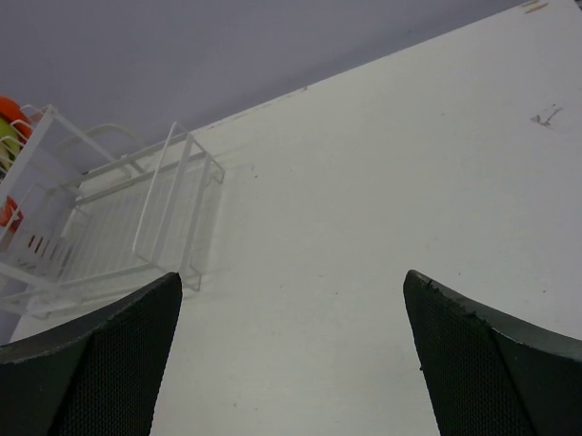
(1) distance from camera to the surface at column 347, row 69? A rough figure will do. Write numbers in words.
Solution: Seven hundred forty-nine millimetres.
(2) Is the camera more than 310 millimetres away from the surface at column 354, row 398?
Solution: Yes.
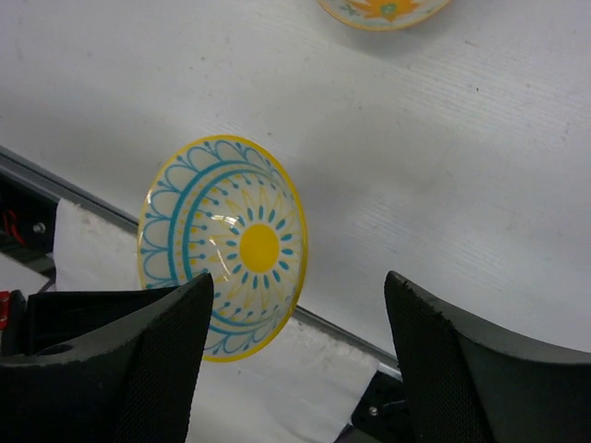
(3) distance from camera to the surface at column 330, row 125? A rough figure will do. Write numbers in words.
Solution: Three hundred sixteen millimetres.
(4) Is the camera more than 200 millimetres away from the surface at column 48, row 53?
Solution: Yes.
